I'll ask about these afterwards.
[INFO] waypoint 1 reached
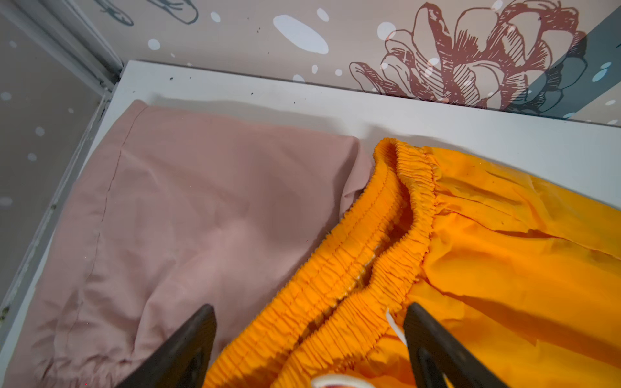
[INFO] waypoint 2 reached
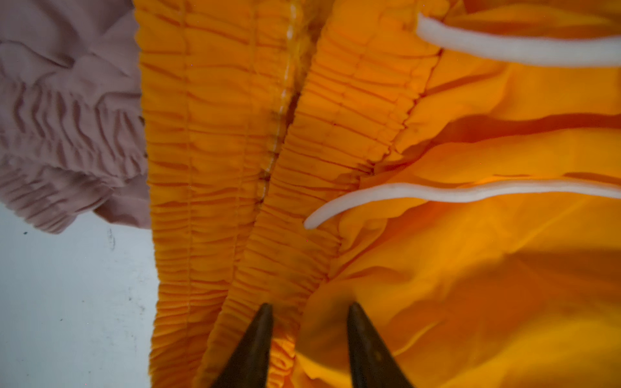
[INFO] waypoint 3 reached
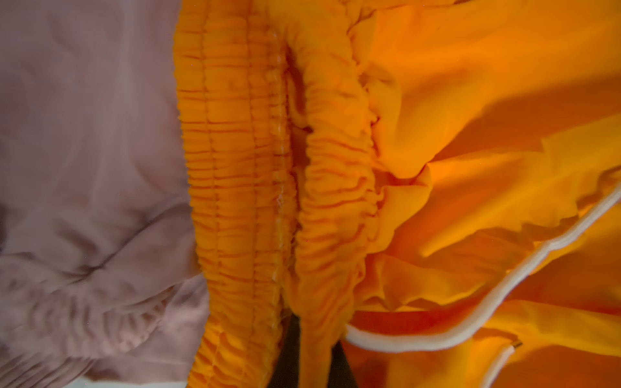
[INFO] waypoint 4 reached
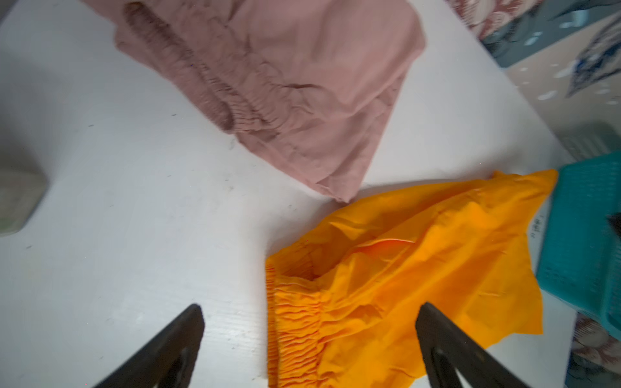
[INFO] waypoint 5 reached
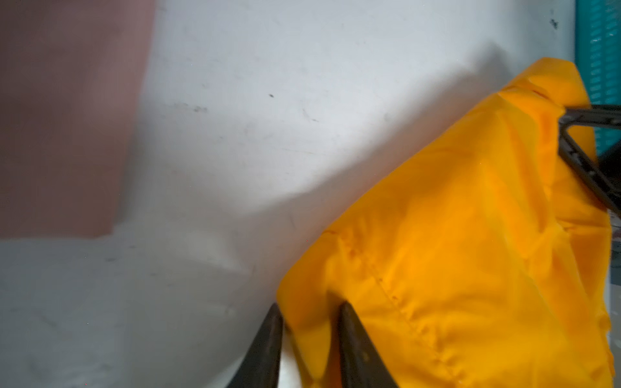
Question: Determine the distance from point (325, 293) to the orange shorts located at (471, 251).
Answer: Just about 7.7 centimeters.

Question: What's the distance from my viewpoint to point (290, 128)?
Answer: Depth: 9.9 centimeters.

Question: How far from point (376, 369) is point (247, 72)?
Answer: Close to 10.6 centimeters.

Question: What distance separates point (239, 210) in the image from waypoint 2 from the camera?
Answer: About 9.2 centimeters.

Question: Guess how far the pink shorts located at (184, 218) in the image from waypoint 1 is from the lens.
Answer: The camera is 18.0 centimeters from the pink shorts located at (184, 218) in the image from waypoint 1.

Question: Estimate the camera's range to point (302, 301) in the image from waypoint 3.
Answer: 7.8 centimeters, roughly.

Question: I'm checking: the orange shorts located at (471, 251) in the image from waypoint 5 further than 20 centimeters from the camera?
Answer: no

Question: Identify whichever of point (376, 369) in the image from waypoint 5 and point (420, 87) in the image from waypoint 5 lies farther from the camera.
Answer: Point (420, 87) in the image from waypoint 5 is the more distant one.

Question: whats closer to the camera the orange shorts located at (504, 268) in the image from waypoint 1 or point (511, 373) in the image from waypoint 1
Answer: Point (511, 373) in the image from waypoint 1, it seems.

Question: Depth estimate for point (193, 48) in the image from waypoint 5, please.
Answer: 8.0 centimeters or so.

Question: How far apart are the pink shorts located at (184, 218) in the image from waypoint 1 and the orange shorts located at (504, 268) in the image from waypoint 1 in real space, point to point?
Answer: About 29.2 centimeters, straight-line.

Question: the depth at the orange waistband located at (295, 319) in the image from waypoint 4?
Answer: Somewhere near 19.6 centimeters.

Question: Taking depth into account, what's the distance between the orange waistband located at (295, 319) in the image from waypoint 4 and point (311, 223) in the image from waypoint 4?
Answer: roughly 10.3 centimeters

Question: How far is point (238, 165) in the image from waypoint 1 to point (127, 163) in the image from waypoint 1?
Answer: roughly 9.7 centimeters

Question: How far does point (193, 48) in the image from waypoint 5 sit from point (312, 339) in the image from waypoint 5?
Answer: Somewhere around 10.9 centimeters.

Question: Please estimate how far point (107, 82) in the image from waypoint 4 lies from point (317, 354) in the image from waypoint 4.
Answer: I get 30.5 centimeters.

